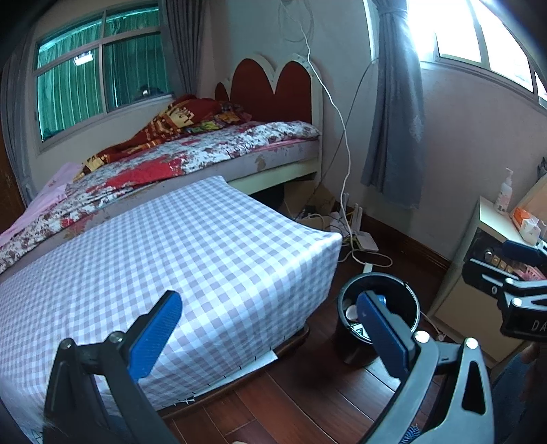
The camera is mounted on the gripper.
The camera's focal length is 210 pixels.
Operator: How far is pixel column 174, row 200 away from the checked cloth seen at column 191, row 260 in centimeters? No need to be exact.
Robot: 31
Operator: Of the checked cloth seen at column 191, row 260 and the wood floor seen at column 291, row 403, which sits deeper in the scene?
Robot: wood floor
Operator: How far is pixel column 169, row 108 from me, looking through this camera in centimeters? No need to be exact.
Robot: 147
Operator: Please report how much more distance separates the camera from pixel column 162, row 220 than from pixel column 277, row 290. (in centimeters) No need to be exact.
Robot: 18
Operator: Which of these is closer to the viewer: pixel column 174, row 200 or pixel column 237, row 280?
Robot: pixel column 237, row 280
